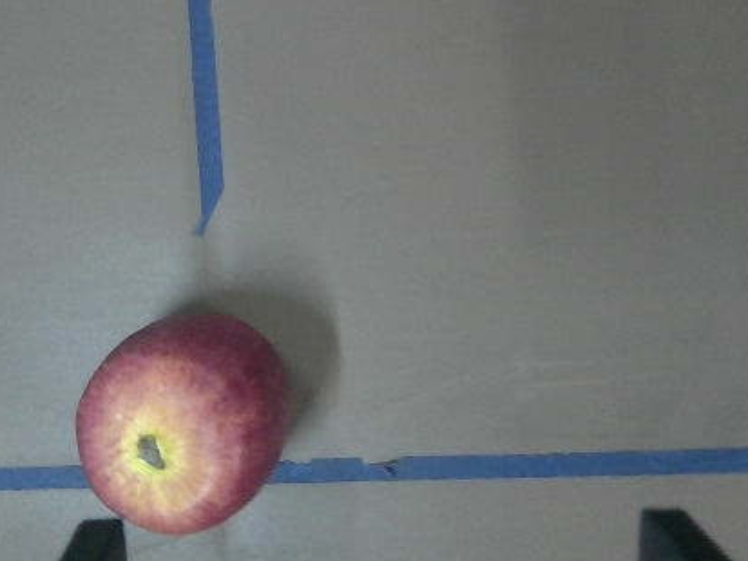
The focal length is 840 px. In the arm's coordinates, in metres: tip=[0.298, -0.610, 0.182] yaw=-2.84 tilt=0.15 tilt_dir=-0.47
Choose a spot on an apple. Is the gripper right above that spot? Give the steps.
Apple: pixel (180, 426)
Where the gripper would land: (396, 369)
Error right in the image ~ -0.073 m
Error up in the image ~ -0.011 m
Image right, in the arm's axes = (cos(yaw), sin(yaw)) = (cos(-2.84), sin(-2.84)) = (-0.955, -0.297)
Image up, in the arm's axes = (-sin(yaw), cos(yaw)) = (0.297, -0.955)
Move = error right * image right + error up * image up = -0.073 * (-0.955, -0.297) + (-0.011) * (0.297, -0.955) = (0.066, 0.032) m
Target = tip + move = (0.298, -0.610) + (0.066, 0.032) = (0.364, -0.578) m
Length of the move = sqrt(0.066**2 + 0.032**2) = 0.073 m
Lined up (within 0.02 m)? 0.073 >= 0.02, so no
